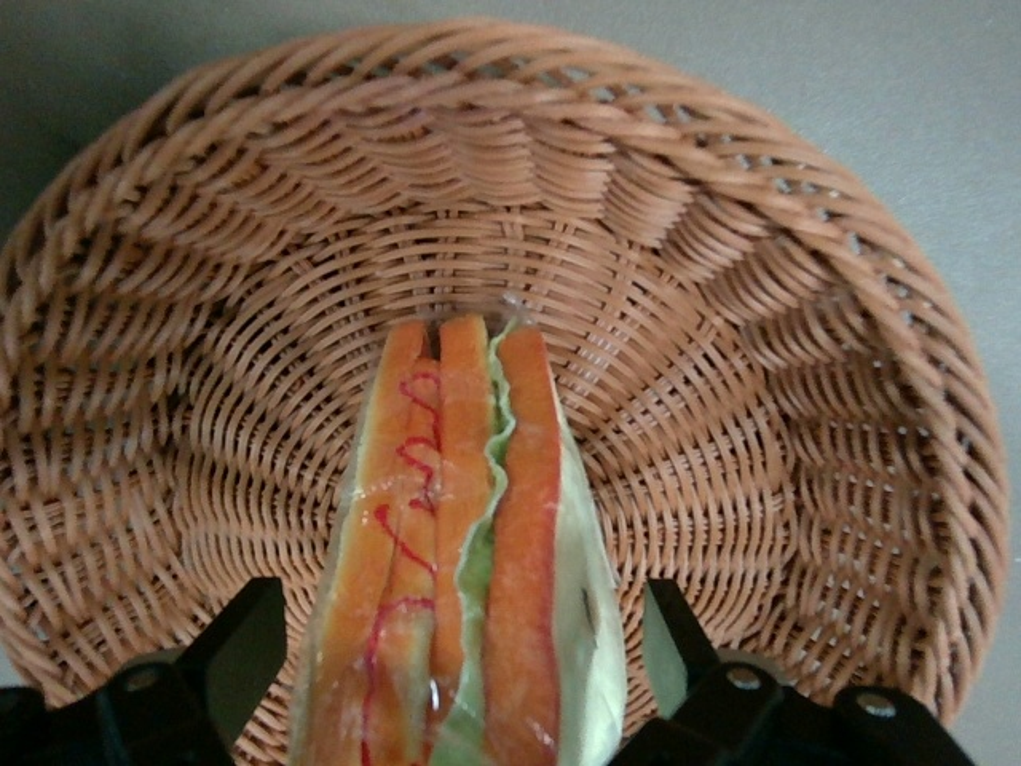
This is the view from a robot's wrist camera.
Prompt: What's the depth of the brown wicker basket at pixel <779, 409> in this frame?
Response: 7.6 in.

